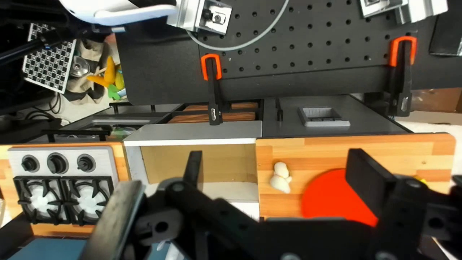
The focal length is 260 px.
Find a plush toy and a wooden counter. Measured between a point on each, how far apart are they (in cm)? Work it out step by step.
Plush toy: pixel (281, 178), depth ≈ 59.8 cm
Wooden counter: pixel (306, 155), depth ≈ 58.7 cm
Gap across the image ≈ 7.6 cm
Depth gap = 59.8 − 58.7 = 1.1 cm
Straight-line distance = √(gap across the image² + depth gap²) = √(7.6² + 1.1²) = 7.7 cm
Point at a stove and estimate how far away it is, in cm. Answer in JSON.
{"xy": [65, 187], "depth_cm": 69.3}
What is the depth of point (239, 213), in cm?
9.3
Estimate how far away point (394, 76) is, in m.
0.38
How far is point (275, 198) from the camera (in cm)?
63.3
